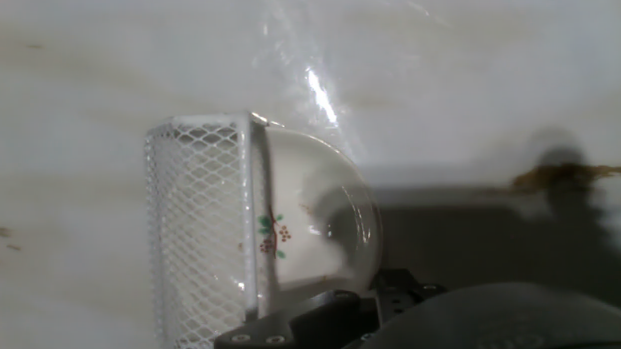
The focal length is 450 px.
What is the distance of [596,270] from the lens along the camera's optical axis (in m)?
0.224

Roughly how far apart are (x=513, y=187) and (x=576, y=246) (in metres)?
0.043

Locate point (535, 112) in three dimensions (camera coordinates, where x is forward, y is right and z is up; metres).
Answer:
(0.222, 0.110, 0.030)

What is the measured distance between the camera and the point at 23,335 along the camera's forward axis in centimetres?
23.4

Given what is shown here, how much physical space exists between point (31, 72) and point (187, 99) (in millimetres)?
79

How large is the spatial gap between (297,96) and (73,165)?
0.118m

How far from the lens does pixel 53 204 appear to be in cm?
23.0

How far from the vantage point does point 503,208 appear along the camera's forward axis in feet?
0.735

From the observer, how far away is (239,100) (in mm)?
226

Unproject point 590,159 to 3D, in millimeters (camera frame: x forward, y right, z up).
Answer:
(222, 138, 7)

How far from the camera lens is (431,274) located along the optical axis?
22.6 centimetres

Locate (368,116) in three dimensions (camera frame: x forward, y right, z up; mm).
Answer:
(224, 29, 29)

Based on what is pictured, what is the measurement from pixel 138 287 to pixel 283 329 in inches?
5.74

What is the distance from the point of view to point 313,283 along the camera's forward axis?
0.228 metres

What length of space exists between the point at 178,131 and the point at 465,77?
140mm

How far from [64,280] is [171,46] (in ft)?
0.426

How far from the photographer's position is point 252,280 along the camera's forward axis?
163 millimetres

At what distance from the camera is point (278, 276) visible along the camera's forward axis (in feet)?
0.751

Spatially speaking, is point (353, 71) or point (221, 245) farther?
point (353, 71)
